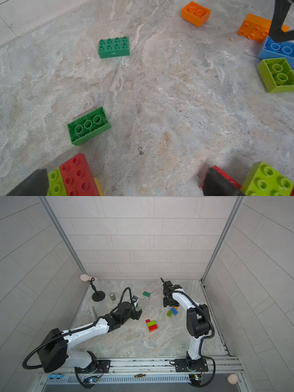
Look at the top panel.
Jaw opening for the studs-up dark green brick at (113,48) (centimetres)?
3.6 centimetres.

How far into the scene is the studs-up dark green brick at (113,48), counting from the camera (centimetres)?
32.8 centimetres.

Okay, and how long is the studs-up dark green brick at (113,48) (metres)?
0.063 metres.

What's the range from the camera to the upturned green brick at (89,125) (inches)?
10.5 inches.

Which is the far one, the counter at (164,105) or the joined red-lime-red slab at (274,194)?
The counter.

